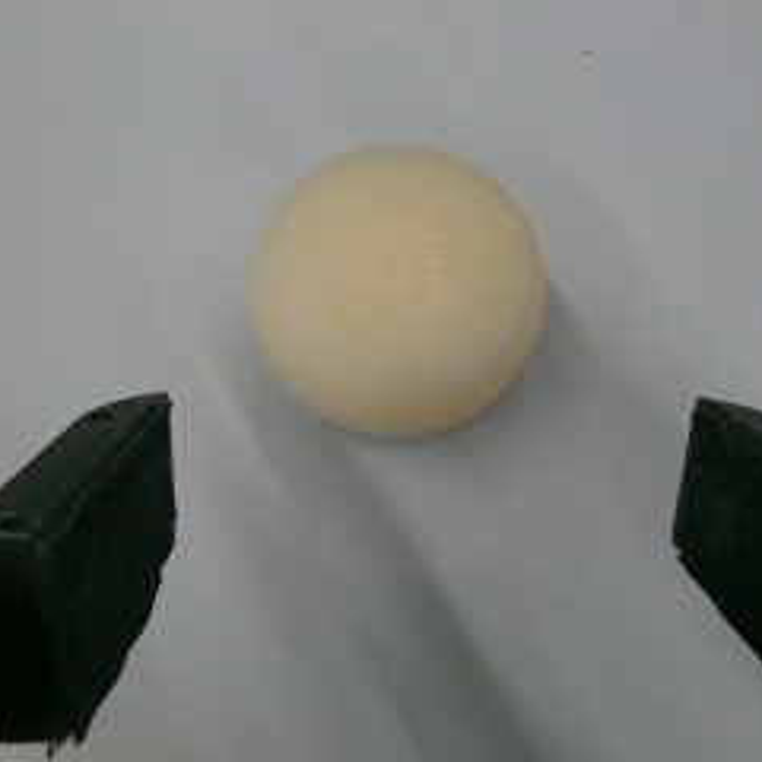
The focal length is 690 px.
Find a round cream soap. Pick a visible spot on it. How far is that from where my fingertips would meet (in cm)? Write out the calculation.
Where the fingertips would meet: pixel (412, 420), depth ≈ 11.2 cm
Round cream soap: pixel (401, 287), depth ≈ 14.5 cm
Forward = object depth − fingertip depth = 14.5 − 11.2 = 3.3 cm
Right of the fingertips ≈ 0.0 cm
Down from the fingertips ≈ -2.6 cm
Distance = √(forward² + right² + down²) = √(3.3² + 0.0² + (-2.6)²) = 4.2 cm
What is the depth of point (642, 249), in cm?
18.7
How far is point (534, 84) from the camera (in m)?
0.203
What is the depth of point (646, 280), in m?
0.184
